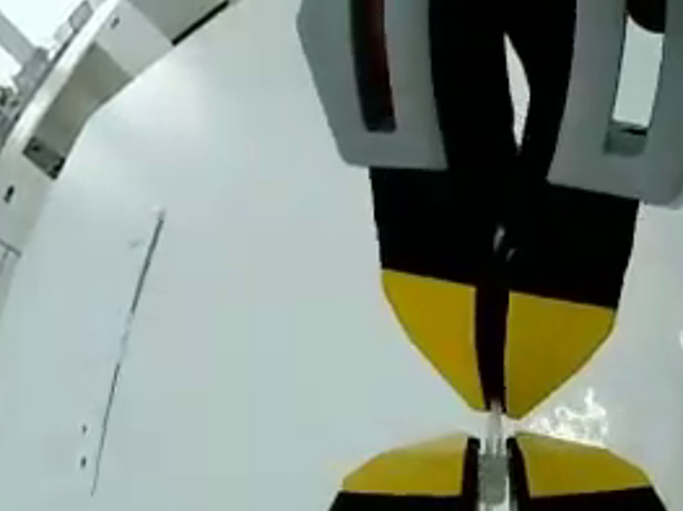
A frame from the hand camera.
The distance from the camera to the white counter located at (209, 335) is 40.4 cm.
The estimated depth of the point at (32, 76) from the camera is 372.9 cm.
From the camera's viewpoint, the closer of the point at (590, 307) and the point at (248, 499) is the point at (590, 307).
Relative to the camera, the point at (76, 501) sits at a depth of 43.6 cm.
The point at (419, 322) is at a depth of 12.3 cm.
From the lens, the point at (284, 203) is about 42.0 cm away.
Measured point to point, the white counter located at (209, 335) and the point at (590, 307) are 34.2 cm apart.
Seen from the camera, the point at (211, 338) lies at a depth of 40.1 cm.
